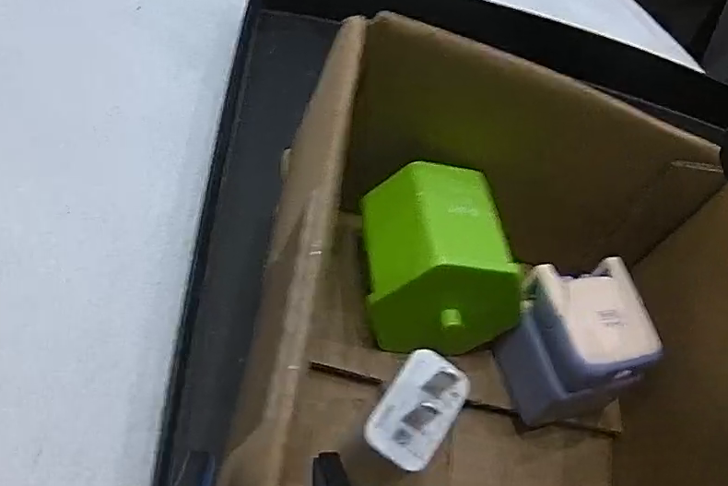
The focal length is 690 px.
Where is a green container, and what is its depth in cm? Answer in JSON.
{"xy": [445, 275], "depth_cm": 20.6}
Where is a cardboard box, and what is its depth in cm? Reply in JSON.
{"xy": [686, 466], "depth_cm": 19.6}
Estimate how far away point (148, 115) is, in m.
0.294
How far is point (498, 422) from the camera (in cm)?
24.0
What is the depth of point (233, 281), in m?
0.256
